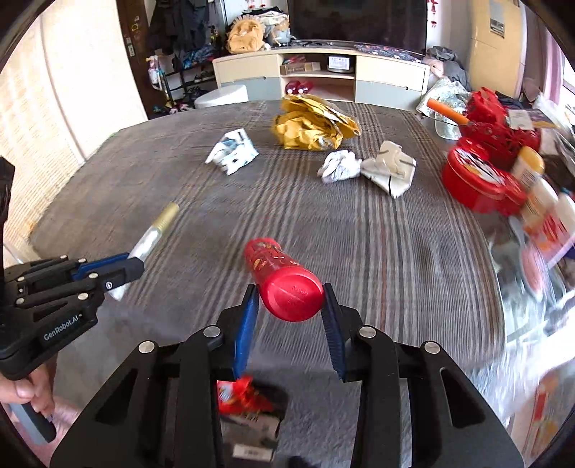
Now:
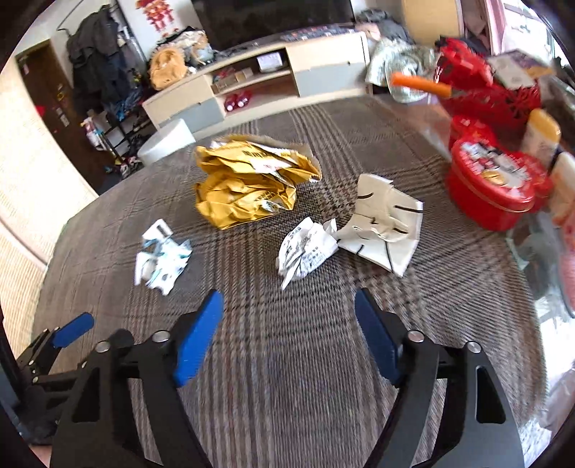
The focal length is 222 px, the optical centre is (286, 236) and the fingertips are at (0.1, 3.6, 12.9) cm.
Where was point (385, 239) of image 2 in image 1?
[390, 174]
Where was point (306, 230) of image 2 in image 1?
[343, 154]
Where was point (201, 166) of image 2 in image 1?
[288, 105]
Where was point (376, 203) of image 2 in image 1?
[388, 157]
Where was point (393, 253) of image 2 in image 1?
[392, 184]
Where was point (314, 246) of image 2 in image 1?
[345, 164]
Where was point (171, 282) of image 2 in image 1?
[236, 167]
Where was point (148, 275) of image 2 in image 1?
[219, 158]
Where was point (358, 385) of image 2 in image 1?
[355, 246]
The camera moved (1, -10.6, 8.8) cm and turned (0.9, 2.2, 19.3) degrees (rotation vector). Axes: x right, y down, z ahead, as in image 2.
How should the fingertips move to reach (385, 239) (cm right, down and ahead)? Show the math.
Match in image 1: (390, 174)
Lens distortion: too large to triangulate
Depth by eye: about 14.6 cm
Right of the camera: about 7.0 cm
Down from the camera: about 0.2 cm
Offset = (right, down, depth) - fingertips = (7.0, 0.2, 14.6) - (0.1, 3.6, 12.9) = (6.9, -3.4, 1.7) cm
Between the fingers? no
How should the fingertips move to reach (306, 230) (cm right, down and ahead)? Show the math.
Match in image 1: (343, 154)
Lens distortion: too large to triangulate
Depth by eye: about 16.4 cm
Right of the camera = (x - centre x) * depth / focal length = (306 - 286) * 16.4 / 222 = 1.5 cm
Down from the camera = (y - centre y) * depth / focal length = (230 - 236) * 16.4 / 222 = -0.4 cm
Offset = (right, down, depth) - fingertips = (1.5, -0.4, 16.4) - (0.1, 3.6, 12.9) = (1.4, -4.0, 3.5) cm
Between the fingers? no
